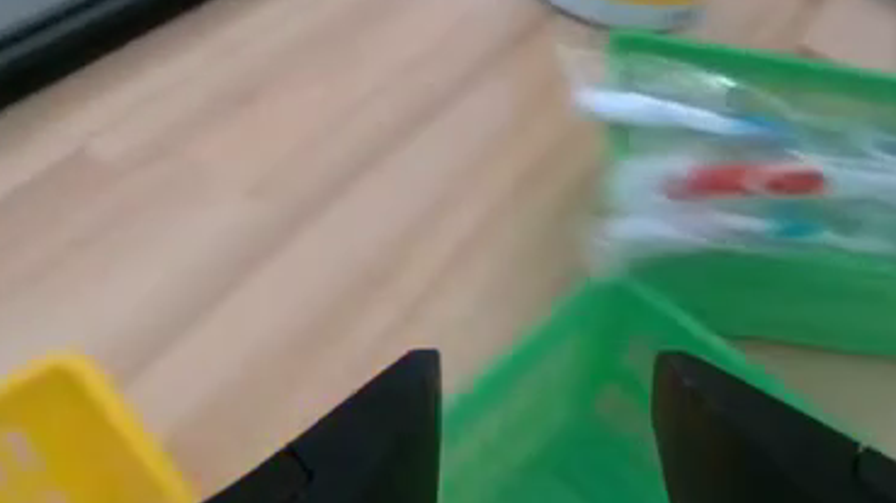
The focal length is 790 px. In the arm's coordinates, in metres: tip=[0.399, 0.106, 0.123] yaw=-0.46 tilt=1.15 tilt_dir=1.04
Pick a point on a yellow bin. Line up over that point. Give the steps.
Yellow bin: pixel (40, 465)
Where the gripper would land: below the image
Error right in the image ≈ -0.103 m
Error up in the image ≈ 0.034 m
Image right, in the arm's axes = (cos(yaw), sin(yaw)) = (cos(-0.46), sin(-0.46)) = (0.896, -0.444)
Image up, in the arm's axes = (-sin(yaw), cos(yaw)) = (0.444, 0.896)
Move = error right * image right + error up * image up = -0.103 * (0.896, -0.444) + 0.034 * (0.444, 0.896) = (-0.077, 0.076) m
New position = tip + move = (0.399, 0.106) + (-0.077, 0.076) = (0.322, 0.182) m
Length of the move = sqrt((-0.077)^2 + 0.076^2) = 0.108 m
Lined up to begin with (within 0.02 m)? 0.108 >= 0.02, so no
